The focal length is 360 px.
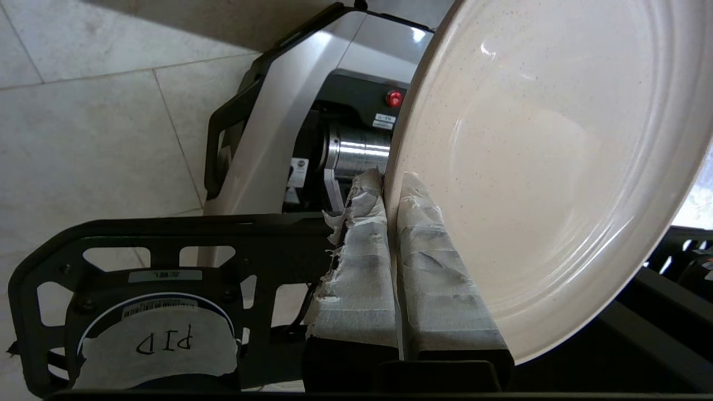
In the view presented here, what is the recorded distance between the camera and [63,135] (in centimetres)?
71.0

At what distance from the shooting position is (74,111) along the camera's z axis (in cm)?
69.5

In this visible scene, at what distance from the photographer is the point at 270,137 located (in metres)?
0.60

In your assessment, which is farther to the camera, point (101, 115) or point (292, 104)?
point (101, 115)

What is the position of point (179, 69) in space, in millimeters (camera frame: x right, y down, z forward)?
(-354, -275, 721)

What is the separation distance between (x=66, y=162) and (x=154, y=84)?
0.25 m

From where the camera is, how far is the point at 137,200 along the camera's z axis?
2.720 feet

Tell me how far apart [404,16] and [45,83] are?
731 mm

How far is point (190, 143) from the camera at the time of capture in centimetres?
80.6

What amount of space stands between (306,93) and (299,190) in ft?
0.68

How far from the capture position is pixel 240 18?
28.02 inches

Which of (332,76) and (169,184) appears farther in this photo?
(169,184)

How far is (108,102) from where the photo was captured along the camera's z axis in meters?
0.71

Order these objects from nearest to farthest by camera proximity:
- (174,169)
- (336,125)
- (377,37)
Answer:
(377,37), (336,125), (174,169)

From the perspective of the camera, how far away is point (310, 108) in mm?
633

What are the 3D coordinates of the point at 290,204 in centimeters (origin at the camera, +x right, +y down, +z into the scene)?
(-13.1, -0.4, 72.5)

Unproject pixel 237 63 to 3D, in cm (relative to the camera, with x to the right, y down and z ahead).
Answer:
(-24.8, -29.9, 75.2)

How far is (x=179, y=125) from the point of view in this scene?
2.546 ft

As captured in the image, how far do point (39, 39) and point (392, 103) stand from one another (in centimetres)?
62.5

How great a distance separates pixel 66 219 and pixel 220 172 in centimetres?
43.5

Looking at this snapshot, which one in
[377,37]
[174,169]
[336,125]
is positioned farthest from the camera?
[174,169]

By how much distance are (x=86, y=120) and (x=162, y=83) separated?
0.17 meters

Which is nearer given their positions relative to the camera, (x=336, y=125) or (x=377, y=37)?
(x=377, y=37)
